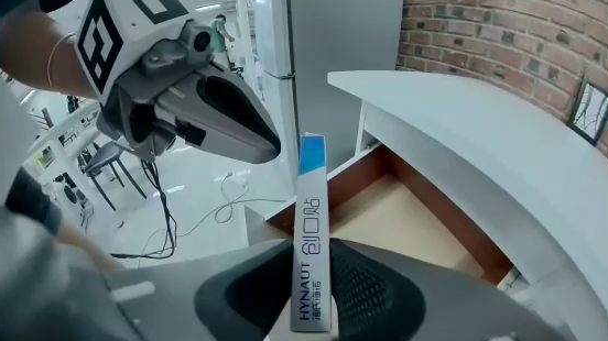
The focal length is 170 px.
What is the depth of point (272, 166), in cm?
120.1
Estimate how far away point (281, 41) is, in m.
0.454
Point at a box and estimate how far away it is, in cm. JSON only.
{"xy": [308, 246], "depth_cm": 10.1}
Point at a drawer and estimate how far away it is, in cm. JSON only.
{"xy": [403, 209], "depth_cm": 30.1}
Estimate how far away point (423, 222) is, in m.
0.266
